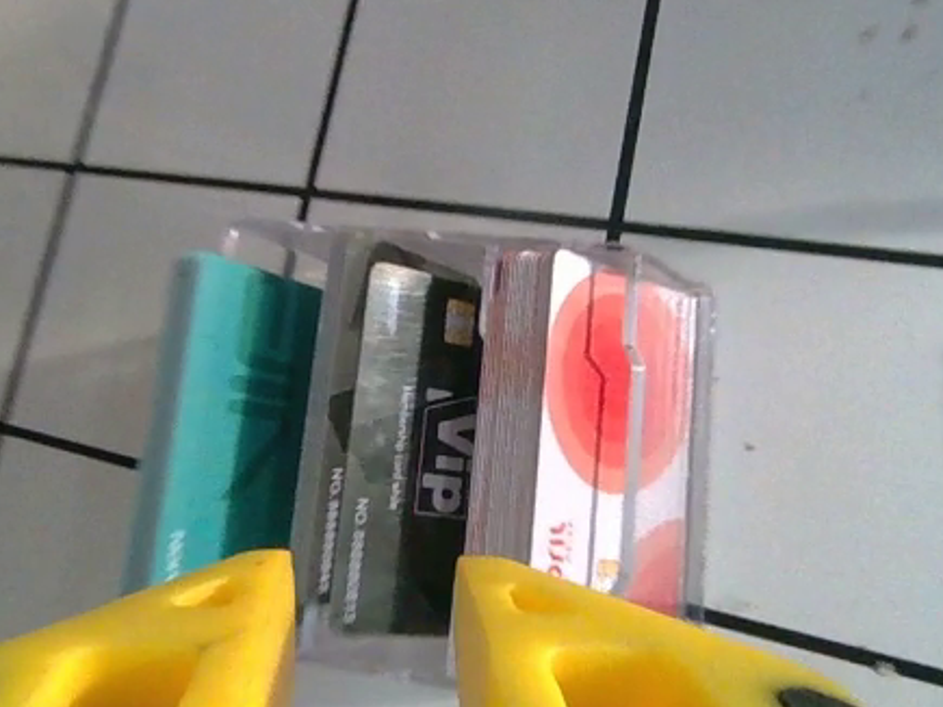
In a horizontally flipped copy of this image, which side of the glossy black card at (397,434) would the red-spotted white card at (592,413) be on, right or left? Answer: Left
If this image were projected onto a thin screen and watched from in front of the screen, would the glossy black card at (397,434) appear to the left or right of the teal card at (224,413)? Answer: Right
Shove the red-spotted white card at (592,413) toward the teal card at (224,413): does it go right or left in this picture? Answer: Left
